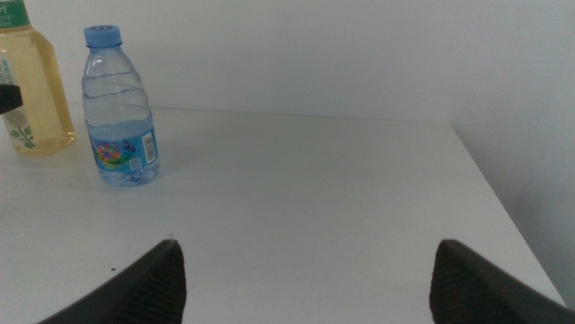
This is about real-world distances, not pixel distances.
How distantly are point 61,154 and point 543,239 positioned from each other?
2.183 feet

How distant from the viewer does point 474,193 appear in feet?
1.493

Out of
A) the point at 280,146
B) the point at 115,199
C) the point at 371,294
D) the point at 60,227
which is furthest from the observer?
the point at 280,146

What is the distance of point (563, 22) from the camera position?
0.544m

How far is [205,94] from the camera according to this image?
2.050 ft

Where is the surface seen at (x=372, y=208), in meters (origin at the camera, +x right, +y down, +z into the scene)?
(0.095, 0.046, 0.424)

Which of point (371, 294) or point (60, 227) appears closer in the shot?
point (371, 294)

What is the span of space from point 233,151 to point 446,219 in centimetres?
26.6

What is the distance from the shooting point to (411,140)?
1.877ft

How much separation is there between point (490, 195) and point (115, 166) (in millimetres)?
406

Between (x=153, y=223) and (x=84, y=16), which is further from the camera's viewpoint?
(x=84, y=16)

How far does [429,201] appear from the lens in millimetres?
438

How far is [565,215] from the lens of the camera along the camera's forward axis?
0.538m

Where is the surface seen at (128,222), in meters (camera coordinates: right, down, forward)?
(-0.148, 0.057, 0.393)

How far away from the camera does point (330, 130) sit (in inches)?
23.26

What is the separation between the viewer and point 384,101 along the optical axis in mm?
615

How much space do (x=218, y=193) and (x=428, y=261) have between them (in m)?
0.221

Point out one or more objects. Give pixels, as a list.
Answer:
- water bottle [121,108]
